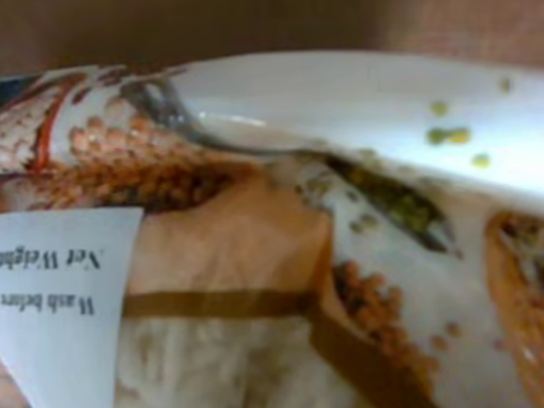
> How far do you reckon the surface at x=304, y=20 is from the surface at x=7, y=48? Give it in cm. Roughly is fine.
7 cm.
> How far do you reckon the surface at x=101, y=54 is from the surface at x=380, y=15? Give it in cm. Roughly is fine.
7 cm.
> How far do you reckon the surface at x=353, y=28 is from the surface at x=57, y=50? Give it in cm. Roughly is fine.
7 cm.
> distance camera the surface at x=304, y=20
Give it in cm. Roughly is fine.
10 cm.
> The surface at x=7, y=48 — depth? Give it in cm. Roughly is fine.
10 cm.
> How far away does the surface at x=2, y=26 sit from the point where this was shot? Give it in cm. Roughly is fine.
10 cm.
